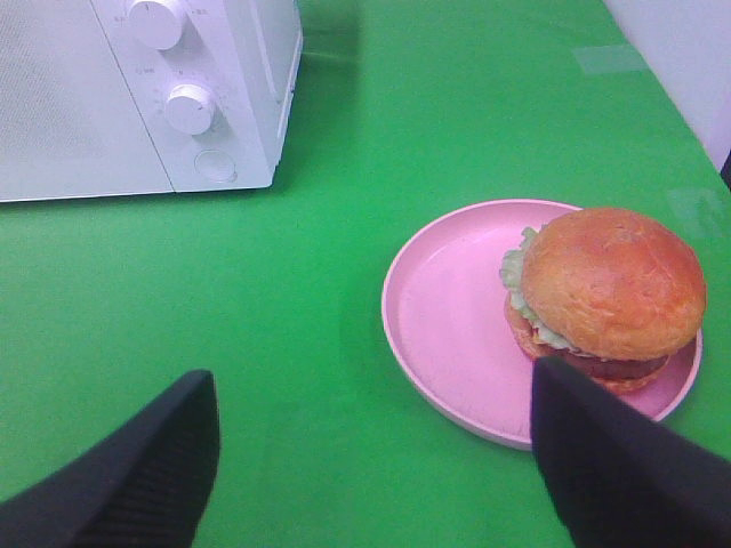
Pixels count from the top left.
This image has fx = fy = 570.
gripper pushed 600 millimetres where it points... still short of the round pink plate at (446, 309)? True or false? False
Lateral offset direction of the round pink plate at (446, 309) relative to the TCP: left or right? right
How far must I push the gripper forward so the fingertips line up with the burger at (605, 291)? About 18.9 centimetres.
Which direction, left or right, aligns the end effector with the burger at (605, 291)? Easy: right.
